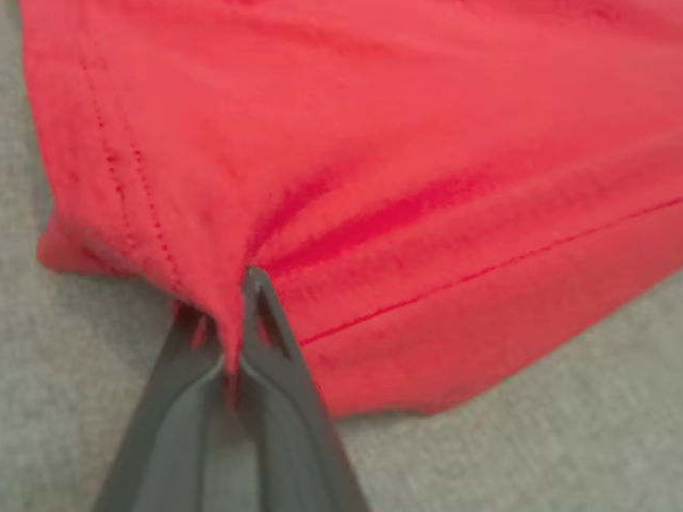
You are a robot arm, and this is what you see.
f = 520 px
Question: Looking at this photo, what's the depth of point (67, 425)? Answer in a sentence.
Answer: It's about 86 millimetres away.

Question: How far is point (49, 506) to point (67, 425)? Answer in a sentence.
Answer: I'd say 14 millimetres.

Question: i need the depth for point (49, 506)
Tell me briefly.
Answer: Roughly 78 millimetres.

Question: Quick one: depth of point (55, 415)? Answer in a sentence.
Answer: It's about 87 millimetres away.

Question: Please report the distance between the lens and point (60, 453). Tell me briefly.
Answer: 83 millimetres.

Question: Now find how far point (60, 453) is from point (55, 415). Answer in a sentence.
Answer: I get 7 millimetres.

